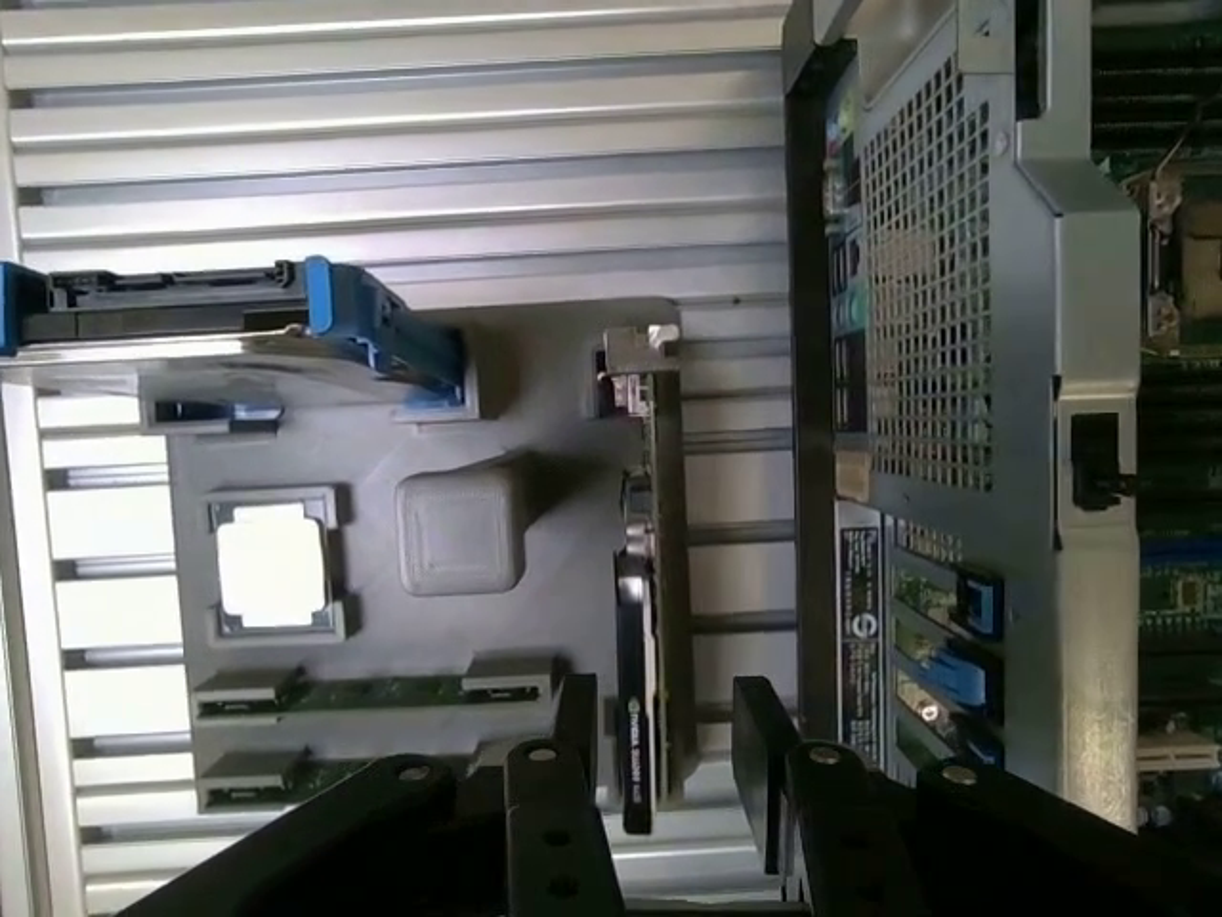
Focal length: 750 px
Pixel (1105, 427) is 17 cm above the table.
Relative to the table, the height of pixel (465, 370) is 4 cm.
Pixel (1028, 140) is 16 cm above the table.
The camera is 32 cm above the table.
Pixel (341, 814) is 24 cm above the table.
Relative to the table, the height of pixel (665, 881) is 0 cm.
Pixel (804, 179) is 2 cm above the table.
